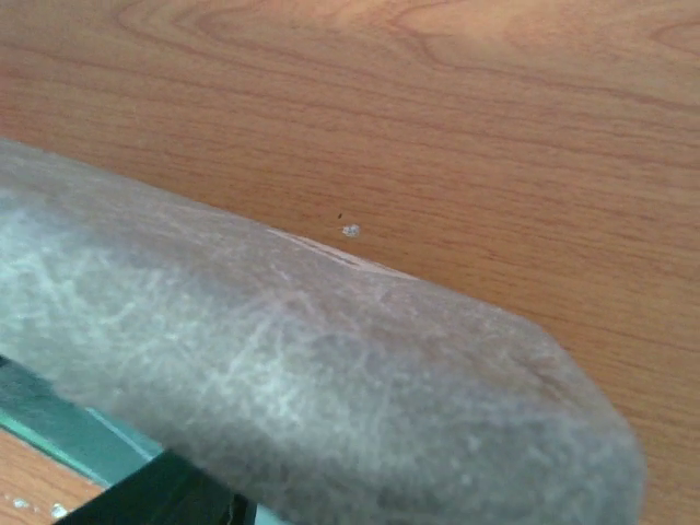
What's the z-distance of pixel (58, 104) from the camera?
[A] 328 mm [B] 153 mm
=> [B]
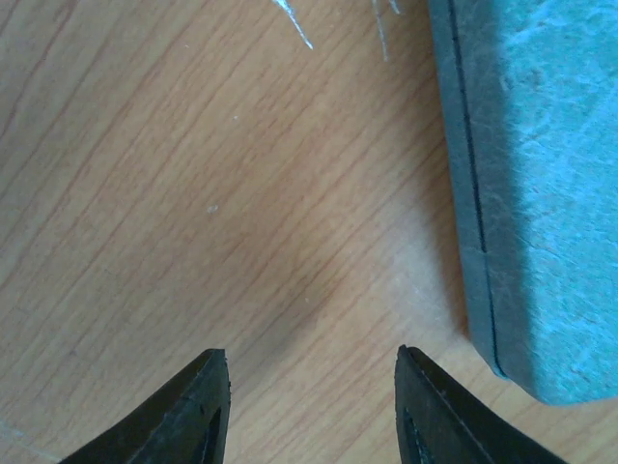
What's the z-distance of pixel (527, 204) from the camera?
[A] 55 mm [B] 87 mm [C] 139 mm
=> [B]
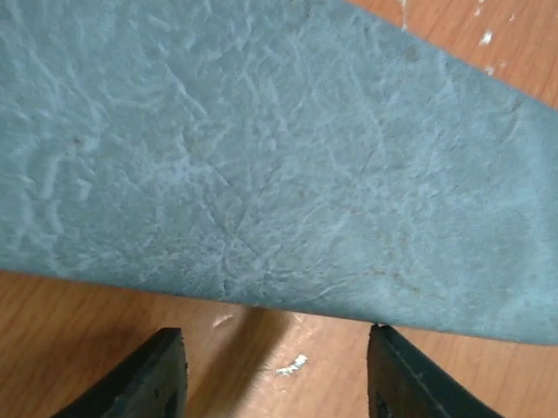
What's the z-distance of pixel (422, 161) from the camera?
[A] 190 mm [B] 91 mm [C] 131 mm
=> [B]
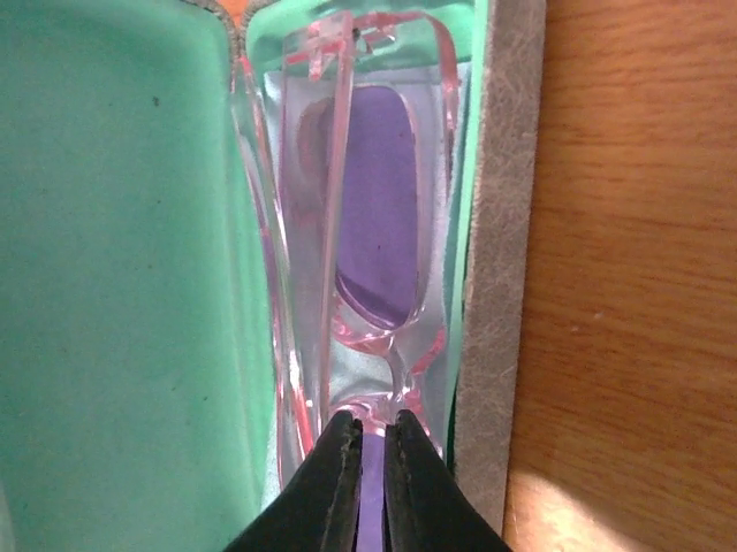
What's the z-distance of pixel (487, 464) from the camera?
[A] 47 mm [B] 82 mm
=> [B]
